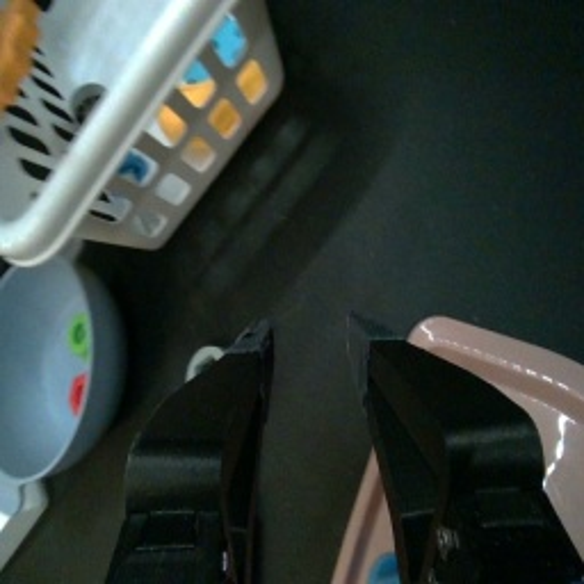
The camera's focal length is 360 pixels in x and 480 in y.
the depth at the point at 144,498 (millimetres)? Estimated at 60 millimetres.
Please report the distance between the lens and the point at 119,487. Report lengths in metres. Approximately 0.279 metres.
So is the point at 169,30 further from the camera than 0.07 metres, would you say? Yes.
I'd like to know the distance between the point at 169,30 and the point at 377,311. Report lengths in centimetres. That's roughly 15.1 centimetres.
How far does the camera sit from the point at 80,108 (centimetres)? Depth: 29.6 centimetres.
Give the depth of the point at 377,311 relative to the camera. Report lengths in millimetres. It's roughly 212 millimetres from the lens.
